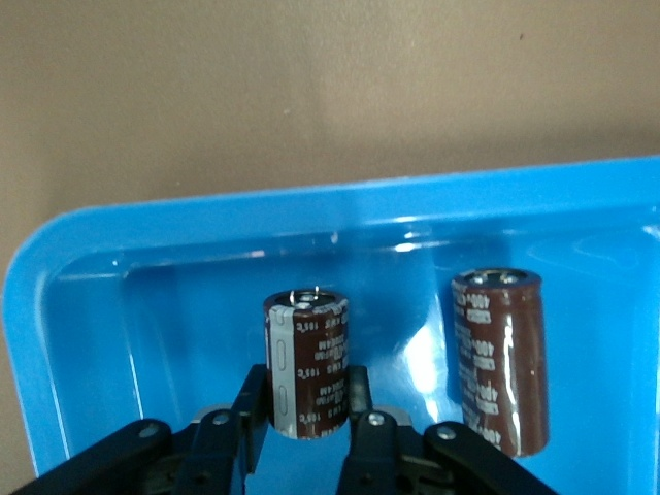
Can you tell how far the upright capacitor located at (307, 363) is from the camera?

125mm

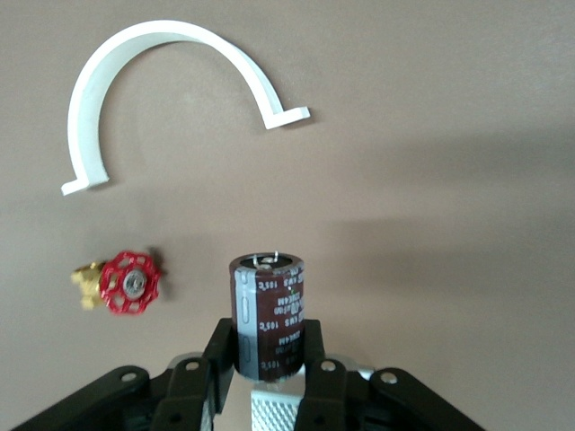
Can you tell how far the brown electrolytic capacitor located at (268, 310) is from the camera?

128mm

